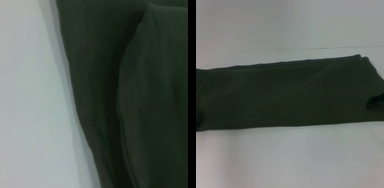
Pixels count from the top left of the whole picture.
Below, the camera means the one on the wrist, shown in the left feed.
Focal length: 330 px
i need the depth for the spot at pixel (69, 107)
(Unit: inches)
About 8.5 in.

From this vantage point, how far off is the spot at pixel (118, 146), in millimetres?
About 214 mm.

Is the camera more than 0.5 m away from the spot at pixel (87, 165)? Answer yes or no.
No.

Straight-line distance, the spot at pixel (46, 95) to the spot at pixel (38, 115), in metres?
About 0.015 m.

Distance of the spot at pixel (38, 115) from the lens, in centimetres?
About 20.6 cm.

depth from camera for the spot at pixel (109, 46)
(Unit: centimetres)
About 24.6 cm.

